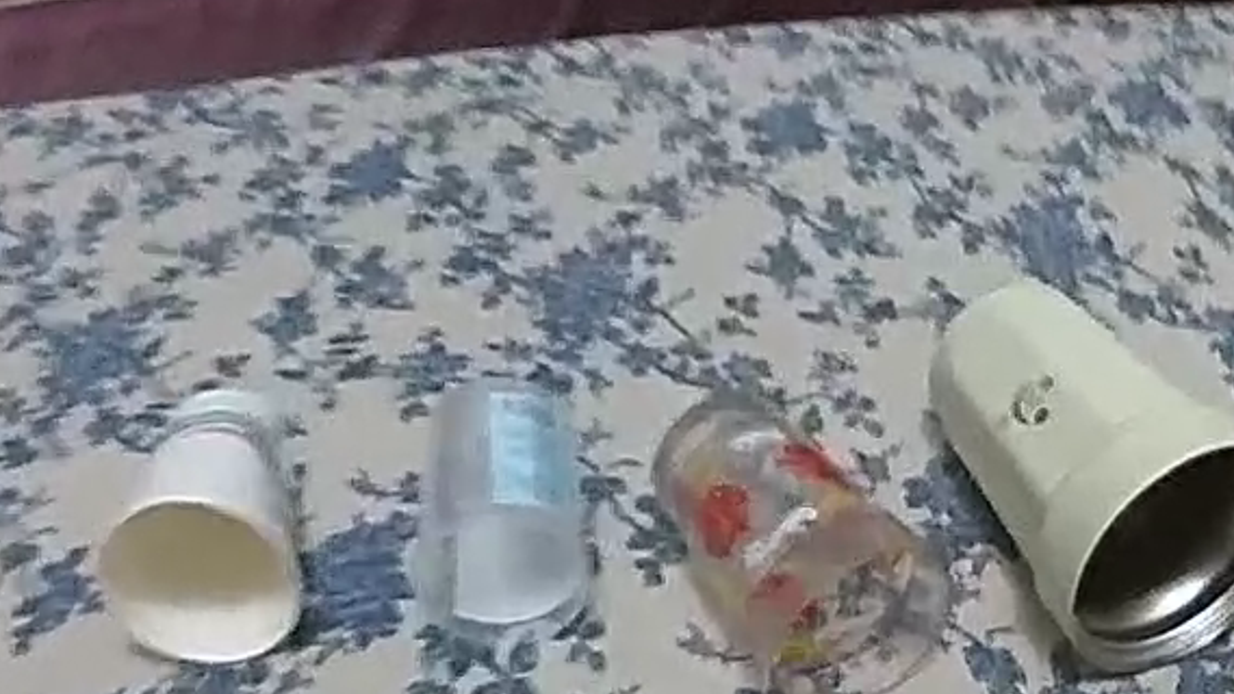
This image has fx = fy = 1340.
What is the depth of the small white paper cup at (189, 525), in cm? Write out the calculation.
Real size ≈ 6.3 cm
Edges: (111, 525), (298, 525)
Size in the image = 298 − 111 = 187 px
Distance from the camera = focal length × real size / size in the image = 1340 × 6.3 / 187 = 45.1 cm
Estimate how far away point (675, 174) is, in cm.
70.2
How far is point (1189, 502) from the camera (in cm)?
43.4
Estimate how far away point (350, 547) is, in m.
0.491
